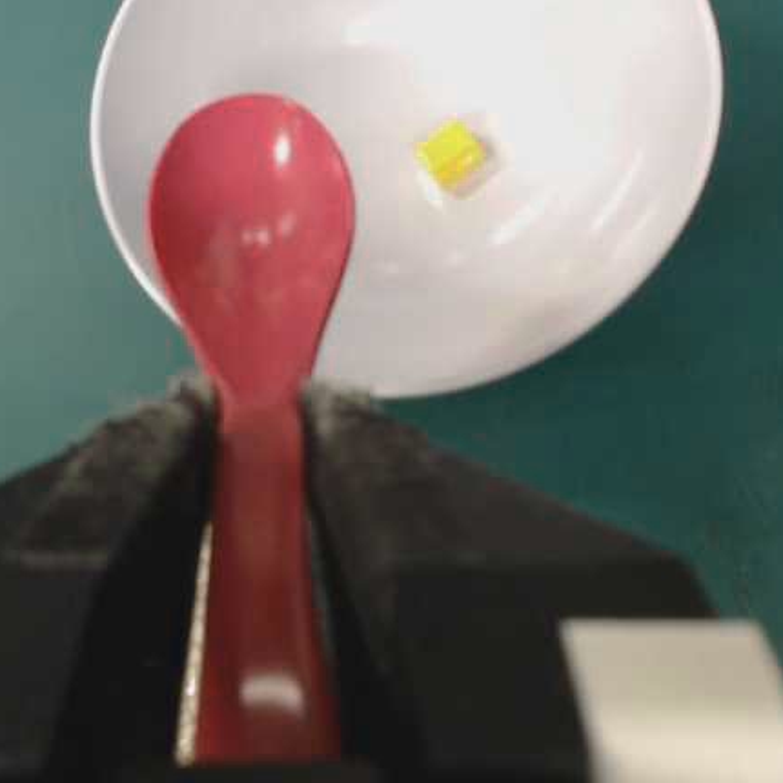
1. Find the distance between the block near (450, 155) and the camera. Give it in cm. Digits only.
32
